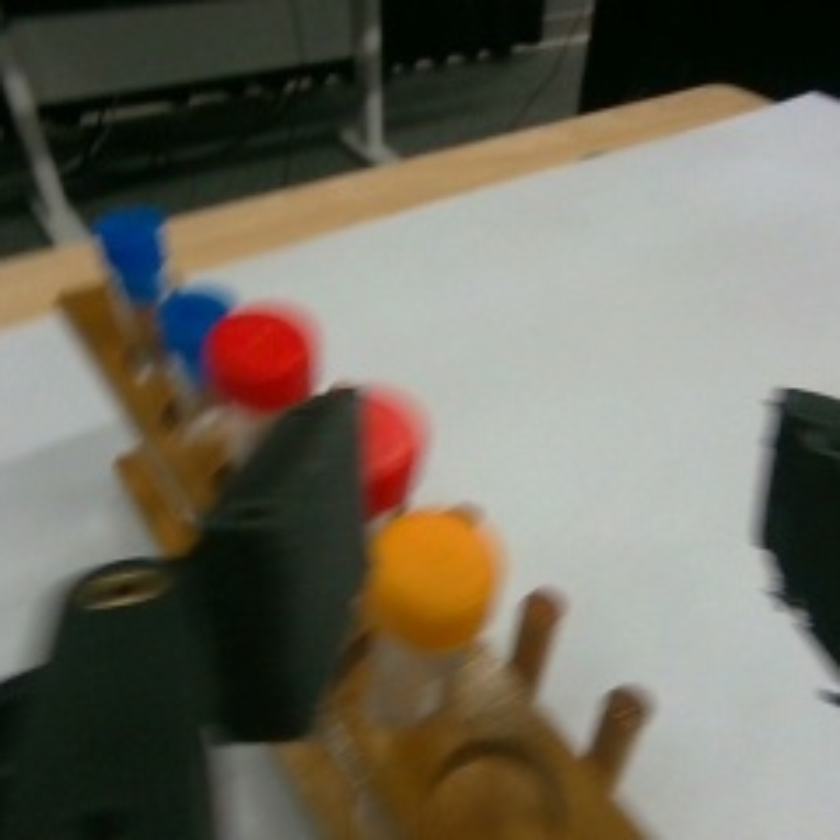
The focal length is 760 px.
In a mirrored, selfie-style preview of this shot, which way from the red cap at (264, 341) is the round orange cap at (449, 617): left or right?
Answer:
left
To tow the round orange cap at (449, 617) farther from the red cap at (264, 341), which way should the robot drag it, left or right?
Answer:
right
